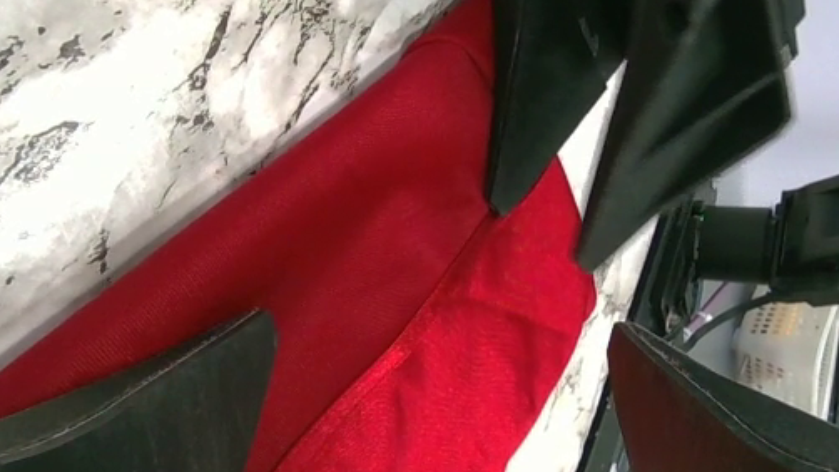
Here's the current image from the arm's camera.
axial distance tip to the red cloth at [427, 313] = 38 mm
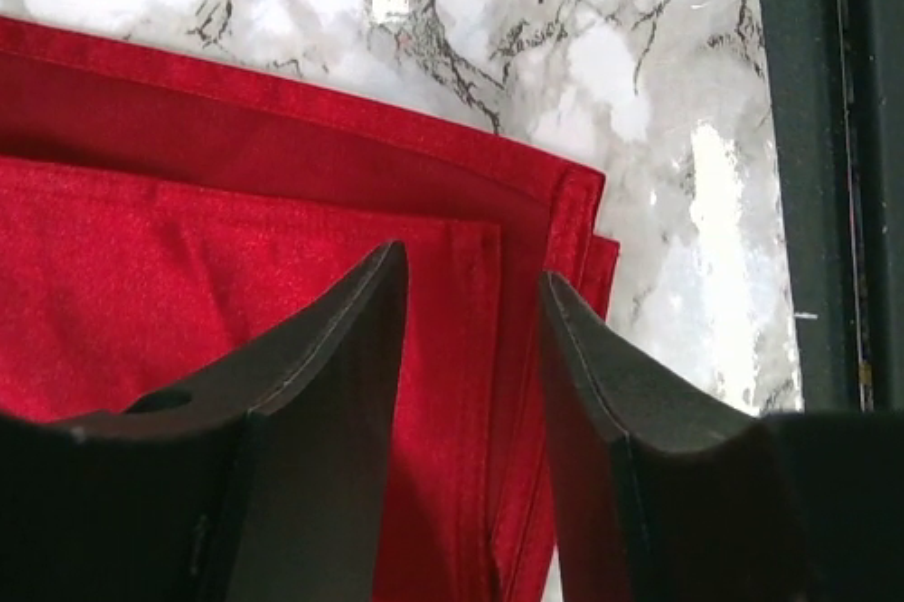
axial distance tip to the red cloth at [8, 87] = 46 mm
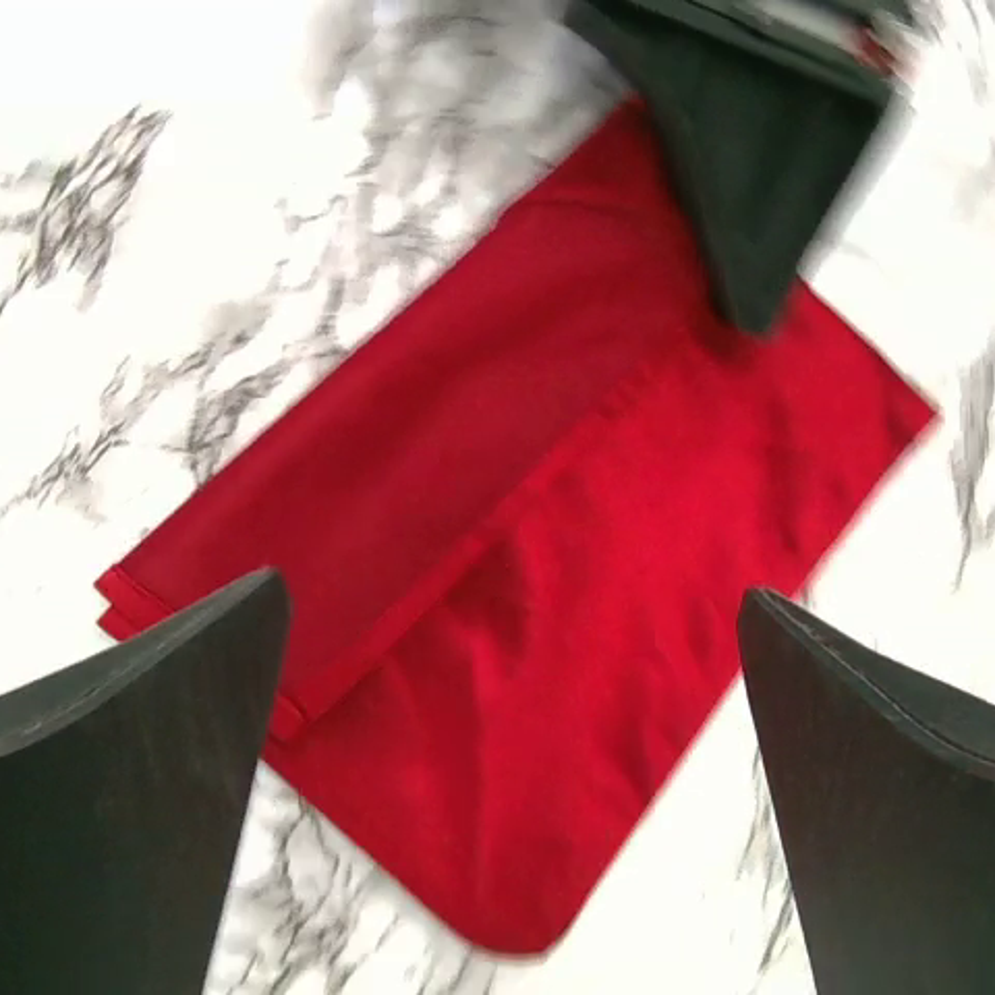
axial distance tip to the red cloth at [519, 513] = 83 mm
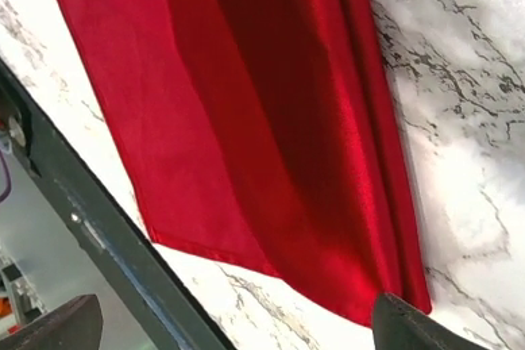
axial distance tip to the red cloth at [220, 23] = 115 mm
